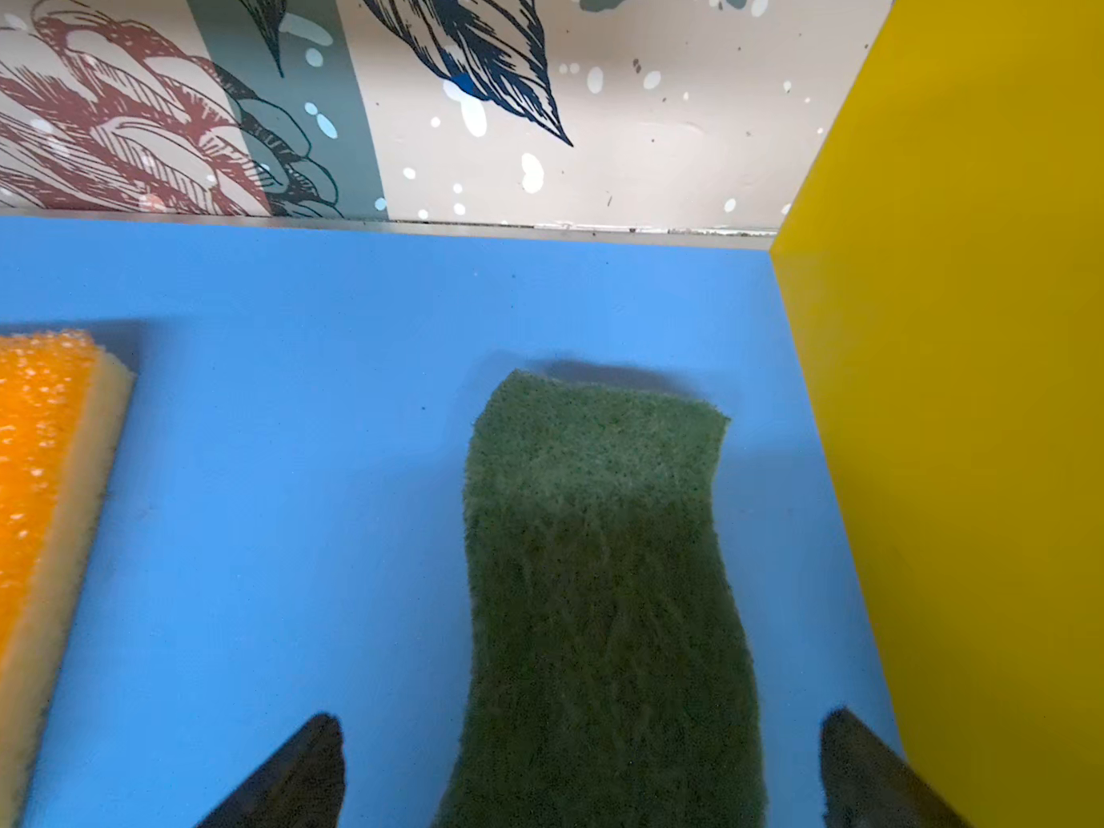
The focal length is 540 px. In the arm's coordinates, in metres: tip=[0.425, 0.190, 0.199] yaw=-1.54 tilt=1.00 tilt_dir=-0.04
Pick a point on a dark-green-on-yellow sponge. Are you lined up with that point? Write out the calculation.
Dark-green-on-yellow sponge: pixel (605, 785)
Going straight down, the gripper lands at: (575, 745)
Gap right in the picture ≈ 0.006 m
Gap up in the picture ≈ -0.006 m
Picture right, in the arm's axes = (cos(yaw), sin(yaw)) = (cos(-1.54), sin(-1.54)) = (0.031, -1.000)
Picture up, in the arm's axes = (-sin(yaw), cos(yaw)) = (1.000, 0.031)
Move = gap right × picture right + gap up × picture up = 0.006 × (0.031, -1.000) + (-0.006) × (1.000, 0.031) = (-0.006, -0.006) m
Target = tip + move = (0.425, 0.190) + (-0.006, -0.006) = (0.419, 0.184) m
Length of the move = √((-0.006)² + (-0.006)²) = 0.008 m
Lined up (within 0.02 m)? 0.008 < 0.02, so yes
